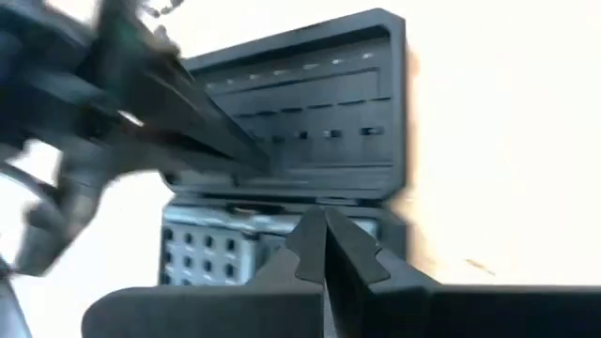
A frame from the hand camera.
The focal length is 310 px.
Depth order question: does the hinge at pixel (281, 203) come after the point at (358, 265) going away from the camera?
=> Yes.
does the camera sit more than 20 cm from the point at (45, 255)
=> No.
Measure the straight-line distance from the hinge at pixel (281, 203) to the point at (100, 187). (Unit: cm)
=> 8.7
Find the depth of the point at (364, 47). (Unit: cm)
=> 15.5
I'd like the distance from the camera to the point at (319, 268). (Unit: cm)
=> 6.3
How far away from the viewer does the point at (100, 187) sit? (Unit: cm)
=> 14.1
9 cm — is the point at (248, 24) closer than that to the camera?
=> No.
